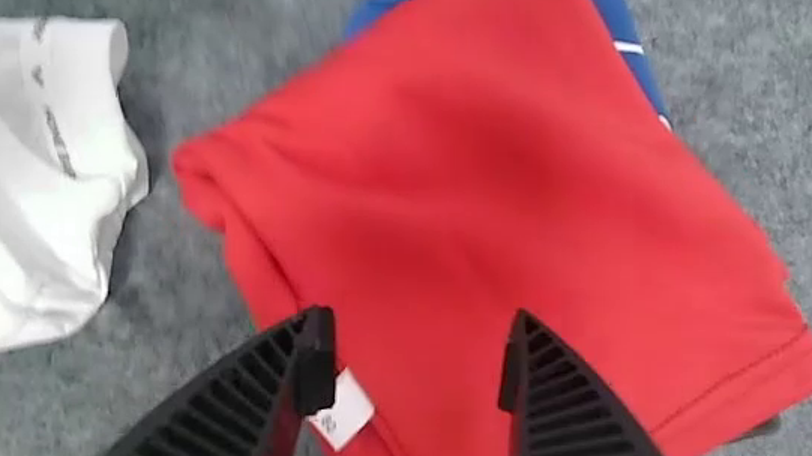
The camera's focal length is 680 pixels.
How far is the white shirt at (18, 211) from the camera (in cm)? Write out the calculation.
True size ≈ 10.1 cm
Edges: (18, 20), (18, 345)
Size in the image = 345 − 20 = 325 px
Distance = focal length × true size / size in the image = 680 × 10.1 / 325 = 21.1 cm
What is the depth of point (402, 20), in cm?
19.2
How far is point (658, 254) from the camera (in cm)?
20.7
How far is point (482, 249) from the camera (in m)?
0.192
